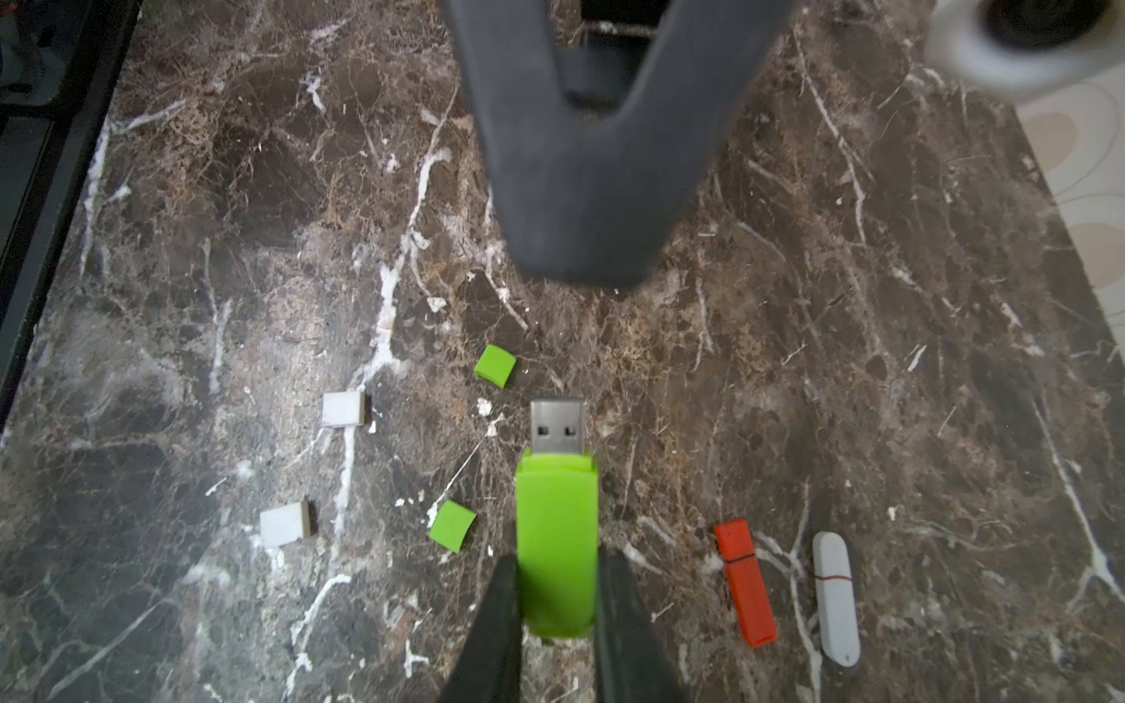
**Question:** How wide should I open the fingers to get around the green usb drive, in cm? No need to be exact. Tell me briefly.
**Answer:** About 2 centimetres across.

**Question:** Could you tell me how long the green usb drive is in the real world, in cm? No need to be exact. Tell me briefly.
**Answer:** Around 5 centimetres long.

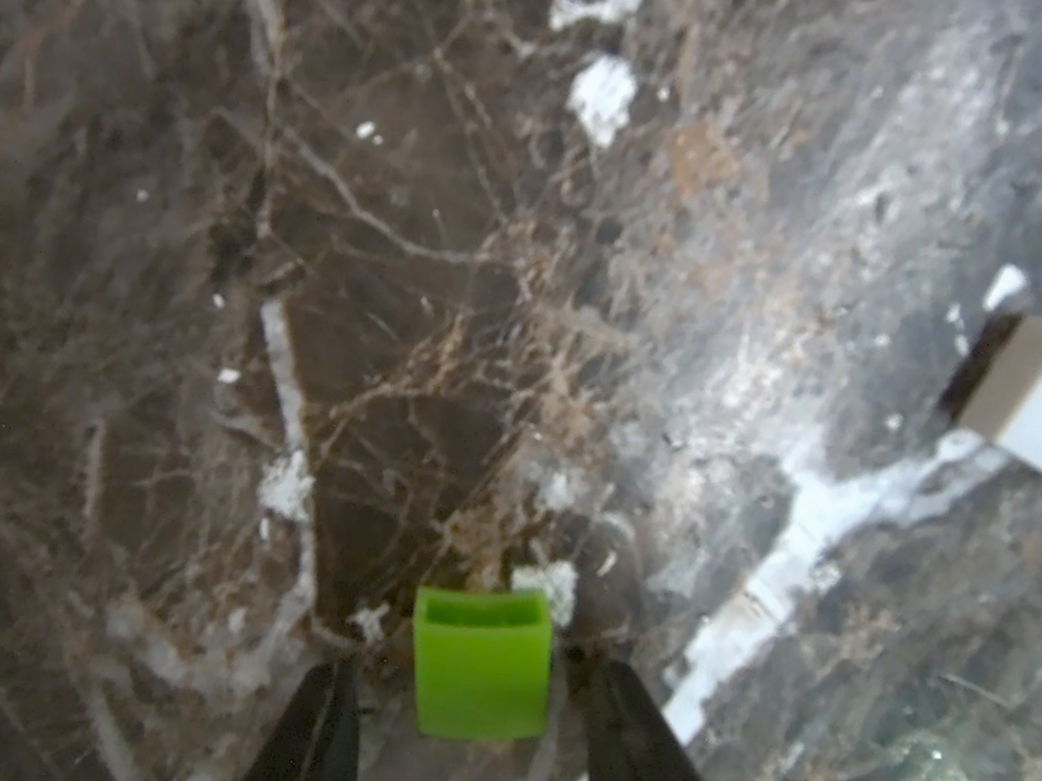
**Question:** How wide should I open the fingers to get around the green cap at (486, 638), in cm? No need to be exact. Tell me briefly.
**Answer:** About 2 centimetres across.

